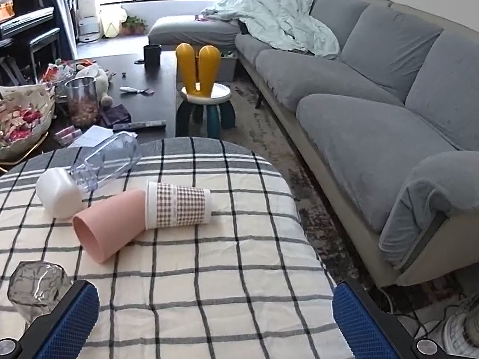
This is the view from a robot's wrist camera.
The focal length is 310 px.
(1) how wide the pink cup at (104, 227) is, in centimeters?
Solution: 6.5 cm
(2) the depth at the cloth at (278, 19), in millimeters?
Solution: 1954 mm
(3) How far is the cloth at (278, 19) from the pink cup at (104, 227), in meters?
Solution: 2.175 m
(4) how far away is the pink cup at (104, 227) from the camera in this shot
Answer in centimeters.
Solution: 36.4 cm
